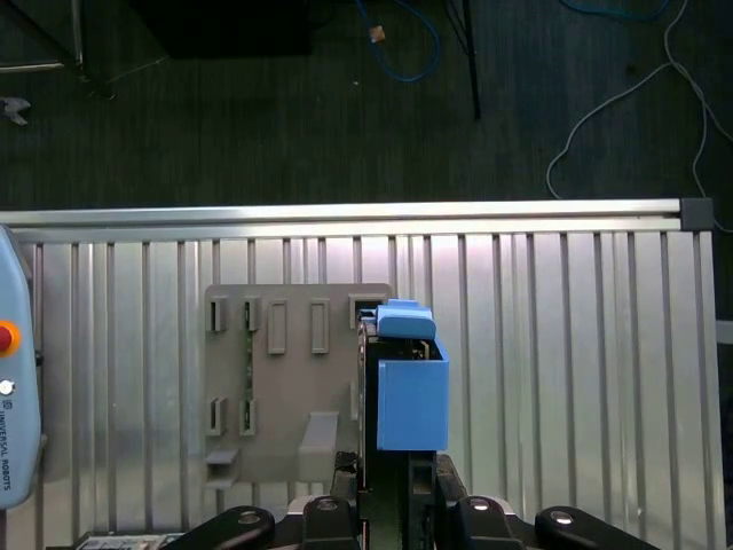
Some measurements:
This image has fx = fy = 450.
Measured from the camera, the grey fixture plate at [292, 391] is 49.7 cm away.
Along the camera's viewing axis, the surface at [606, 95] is 138.8 cm out.
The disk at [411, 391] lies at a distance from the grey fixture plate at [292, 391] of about 40.1 cm.
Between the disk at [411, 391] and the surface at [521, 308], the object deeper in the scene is the surface at [521, 308].
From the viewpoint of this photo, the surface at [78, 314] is 50.2 cm away.
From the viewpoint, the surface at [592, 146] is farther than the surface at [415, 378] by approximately 125.9 cm.
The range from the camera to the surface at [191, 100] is 133.0 cm.
